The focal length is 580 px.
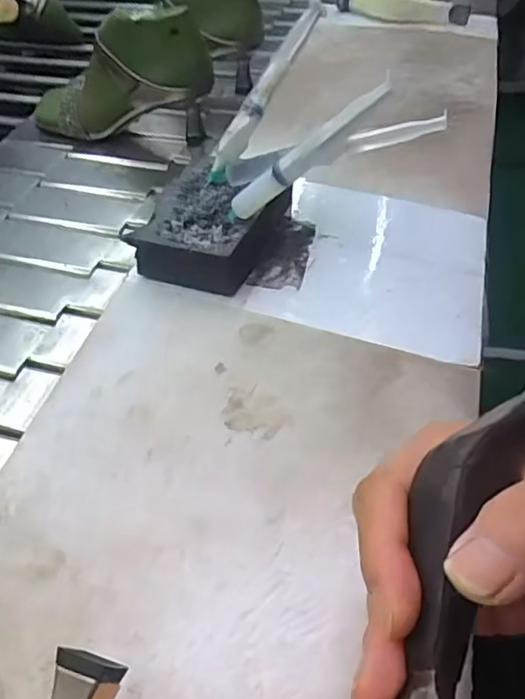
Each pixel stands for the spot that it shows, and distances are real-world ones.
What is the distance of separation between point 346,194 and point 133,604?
367 millimetres

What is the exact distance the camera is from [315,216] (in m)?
0.475

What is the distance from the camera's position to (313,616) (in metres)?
0.255

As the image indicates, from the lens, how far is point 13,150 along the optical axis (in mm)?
693

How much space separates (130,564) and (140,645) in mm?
38

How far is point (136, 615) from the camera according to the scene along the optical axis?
0.829ft

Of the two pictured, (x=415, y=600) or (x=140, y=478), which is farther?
(x=140, y=478)

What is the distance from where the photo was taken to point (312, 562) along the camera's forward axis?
27.3 cm

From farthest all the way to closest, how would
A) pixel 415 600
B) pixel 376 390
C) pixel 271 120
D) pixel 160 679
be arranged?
pixel 271 120
pixel 376 390
pixel 160 679
pixel 415 600

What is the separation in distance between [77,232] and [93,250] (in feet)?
0.129

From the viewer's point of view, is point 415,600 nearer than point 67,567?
Yes

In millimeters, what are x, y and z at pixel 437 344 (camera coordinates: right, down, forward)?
(113, -3, 383)

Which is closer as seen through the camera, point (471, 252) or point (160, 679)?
point (160, 679)

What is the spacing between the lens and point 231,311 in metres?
0.400

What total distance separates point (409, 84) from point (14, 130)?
467 millimetres

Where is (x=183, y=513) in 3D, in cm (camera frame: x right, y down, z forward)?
(-4.1, 8.4, 29.0)

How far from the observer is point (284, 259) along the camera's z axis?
17.18 inches

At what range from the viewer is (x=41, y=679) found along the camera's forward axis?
233 mm

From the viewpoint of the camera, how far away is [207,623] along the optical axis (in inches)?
9.94

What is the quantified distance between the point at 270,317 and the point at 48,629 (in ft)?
0.763

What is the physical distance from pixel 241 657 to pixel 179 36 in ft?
1.984

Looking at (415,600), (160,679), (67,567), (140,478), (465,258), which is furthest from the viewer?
(465,258)

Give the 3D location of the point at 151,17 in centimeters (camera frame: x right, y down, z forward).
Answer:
(-11.4, -33.8, 62.0)
